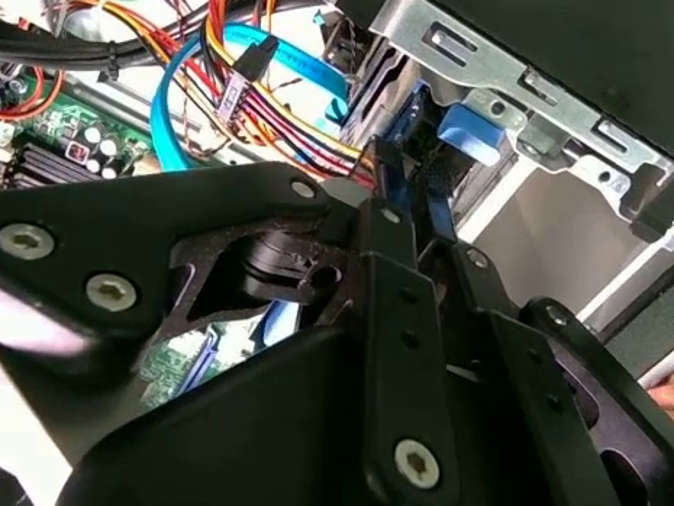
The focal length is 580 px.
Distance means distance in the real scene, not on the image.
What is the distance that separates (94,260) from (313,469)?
37 millimetres

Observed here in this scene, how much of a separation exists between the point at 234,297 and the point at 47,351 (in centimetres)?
4.2

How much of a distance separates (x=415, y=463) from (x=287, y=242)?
0.053 meters

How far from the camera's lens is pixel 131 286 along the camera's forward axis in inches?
2.87

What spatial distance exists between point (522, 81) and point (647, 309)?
0.074 metres

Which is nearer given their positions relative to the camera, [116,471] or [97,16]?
[116,471]

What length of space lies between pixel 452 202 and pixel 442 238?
3.8 cm

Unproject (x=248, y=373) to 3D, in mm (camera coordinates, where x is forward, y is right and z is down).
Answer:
(76, -11, 16)

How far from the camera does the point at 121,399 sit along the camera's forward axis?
0.073 m

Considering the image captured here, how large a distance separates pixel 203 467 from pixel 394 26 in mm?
97

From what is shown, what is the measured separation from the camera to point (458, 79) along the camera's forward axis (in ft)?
0.416

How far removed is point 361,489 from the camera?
62 millimetres

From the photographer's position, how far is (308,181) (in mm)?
116

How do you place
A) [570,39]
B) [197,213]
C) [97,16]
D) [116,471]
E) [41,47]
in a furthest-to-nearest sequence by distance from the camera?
[97,16], [41,47], [570,39], [197,213], [116,471]

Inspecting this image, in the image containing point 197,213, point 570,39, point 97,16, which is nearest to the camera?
point 197,213

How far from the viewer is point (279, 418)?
0.236 ft

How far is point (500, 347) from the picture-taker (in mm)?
93

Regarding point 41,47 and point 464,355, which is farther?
point 41,47

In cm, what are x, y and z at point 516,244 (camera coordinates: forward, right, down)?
(25.9, 8.2, -0.4)

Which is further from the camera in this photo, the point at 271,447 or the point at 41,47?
the point at 41,47

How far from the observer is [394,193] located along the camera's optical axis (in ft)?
0.443

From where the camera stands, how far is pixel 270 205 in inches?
4.04

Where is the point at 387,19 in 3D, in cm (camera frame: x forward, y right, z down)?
(12.1, 1.1, -5.1)
